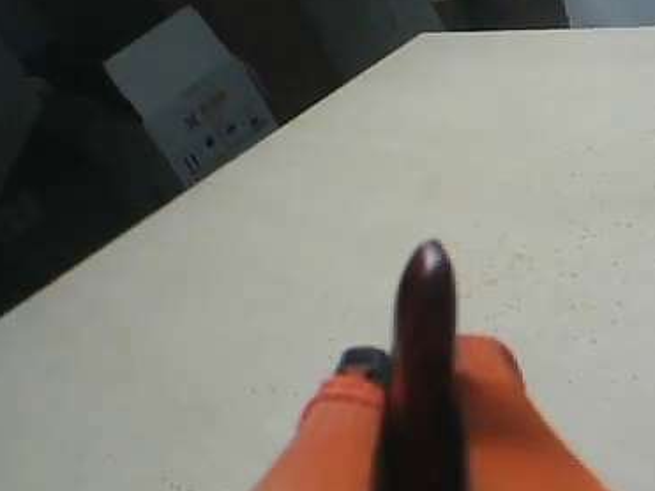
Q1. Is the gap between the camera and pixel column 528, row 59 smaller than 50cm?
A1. Nope

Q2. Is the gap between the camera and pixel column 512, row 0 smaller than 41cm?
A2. Nope

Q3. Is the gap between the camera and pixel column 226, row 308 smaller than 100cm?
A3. Yep

